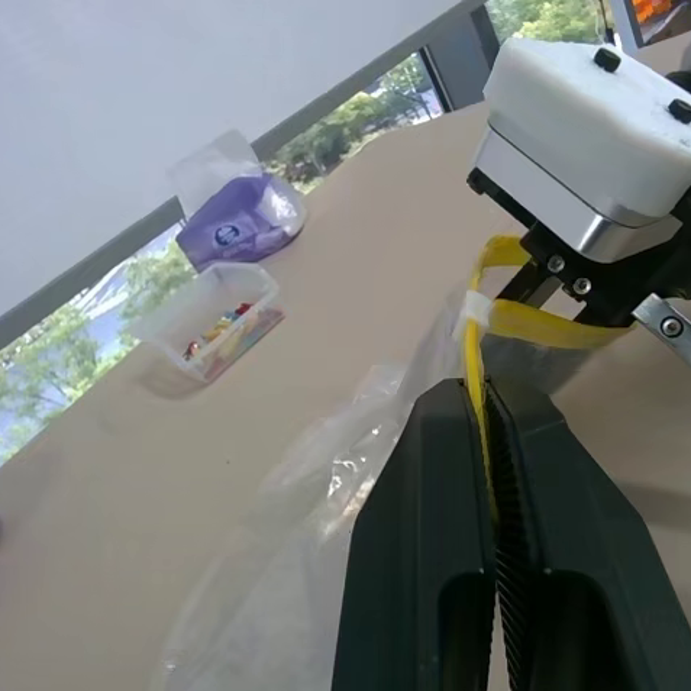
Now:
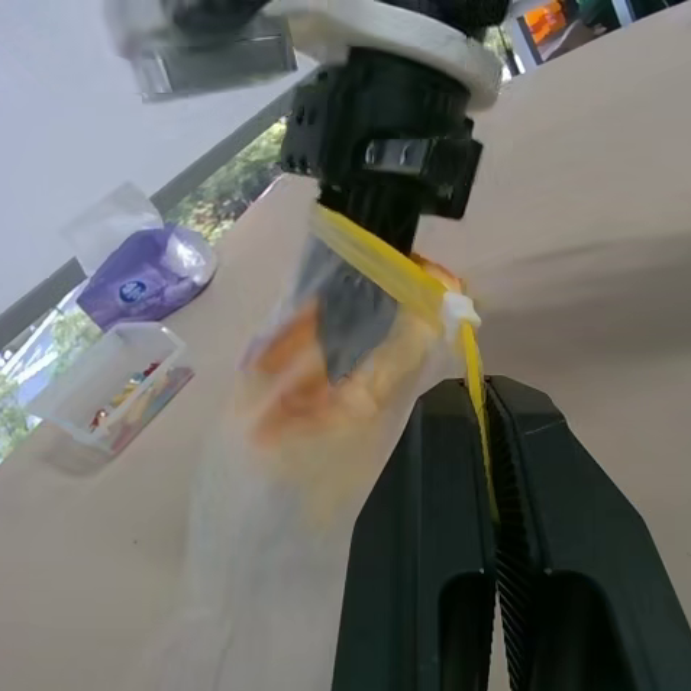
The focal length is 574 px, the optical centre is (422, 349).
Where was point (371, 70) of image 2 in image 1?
moved
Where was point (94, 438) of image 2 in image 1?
[190, 365]
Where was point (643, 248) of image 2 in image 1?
out of view
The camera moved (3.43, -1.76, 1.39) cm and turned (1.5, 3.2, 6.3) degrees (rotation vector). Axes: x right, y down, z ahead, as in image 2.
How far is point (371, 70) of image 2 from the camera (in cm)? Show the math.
Same point in image 1: it moved, so can't triangulate
Depth ≈ 15.6 cm
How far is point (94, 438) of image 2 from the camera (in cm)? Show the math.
Same point in image 1: (190, 365)
Lens distortion: small
Corrected for the turn = (190, 365) rotated by (-1.5, -3.2, -6.3) degrees = (156, 408)
Parallax in x = 156 - 94 = 62 px
Pixels from centre = 156 - 422 = -266 px
Depth = (focal length × move right - pixels from centre × move ahead) / parallax = (574 × 3.43 - (-266) × 1.39) / 62 = (1968.82 - (-369.74)) / 62 = 2338.56 / 62 = 37.7 cm
